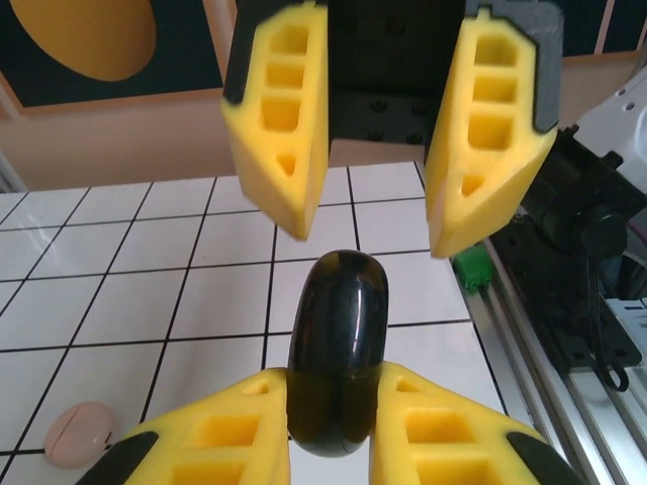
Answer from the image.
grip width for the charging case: 1.9 cm.
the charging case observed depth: 7.8 cm.
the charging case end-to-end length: 4.3 cm.
